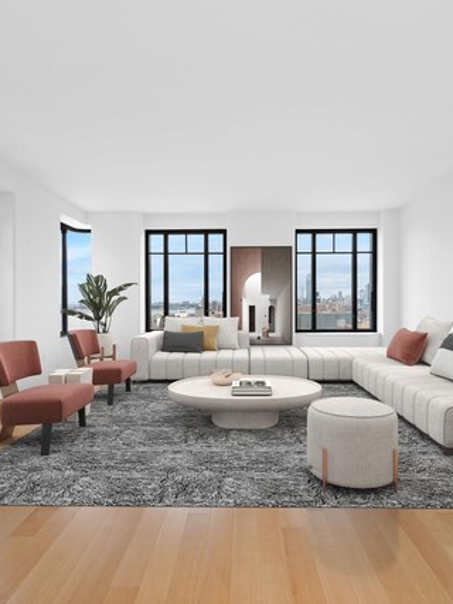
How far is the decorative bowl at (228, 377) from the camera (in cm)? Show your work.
Edge pixels: (210, 376), (242, 376)
Real span ≈ 31.1 cm
Apparent span = 242 - 210 = 32 px
Focal length ≈ 450 px
Distance from the camera = focal length * real span / apparent span = 450 * 31.1 / 32 = 437.3 cm
